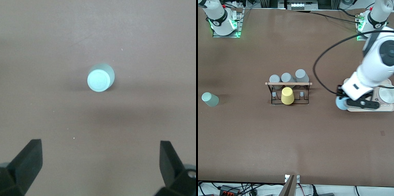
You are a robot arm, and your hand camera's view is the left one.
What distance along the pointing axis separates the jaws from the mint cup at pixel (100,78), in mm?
330
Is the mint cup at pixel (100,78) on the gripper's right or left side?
left
